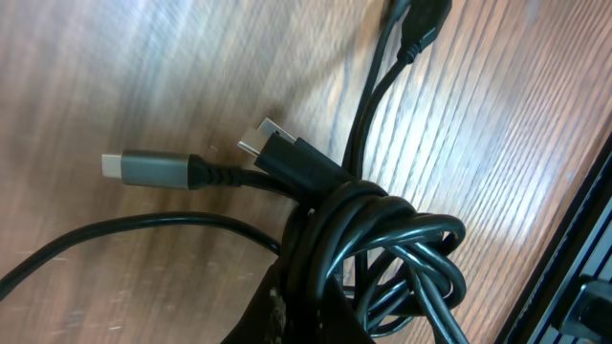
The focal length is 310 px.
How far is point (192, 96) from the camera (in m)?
0.144
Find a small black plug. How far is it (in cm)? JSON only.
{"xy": [419, 20], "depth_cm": 15.3}
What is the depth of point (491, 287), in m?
0.232
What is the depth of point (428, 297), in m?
0.111
